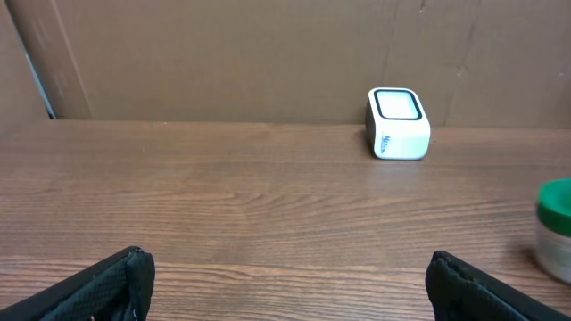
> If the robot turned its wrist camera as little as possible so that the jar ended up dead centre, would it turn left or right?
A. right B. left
A
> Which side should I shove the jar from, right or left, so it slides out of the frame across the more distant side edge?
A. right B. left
A
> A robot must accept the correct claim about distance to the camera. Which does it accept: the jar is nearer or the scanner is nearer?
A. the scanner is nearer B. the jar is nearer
B
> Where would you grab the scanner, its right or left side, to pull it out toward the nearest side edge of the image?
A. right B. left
A
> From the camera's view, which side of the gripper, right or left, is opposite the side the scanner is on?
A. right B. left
B
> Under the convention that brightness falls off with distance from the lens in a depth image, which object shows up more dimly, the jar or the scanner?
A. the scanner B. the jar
A
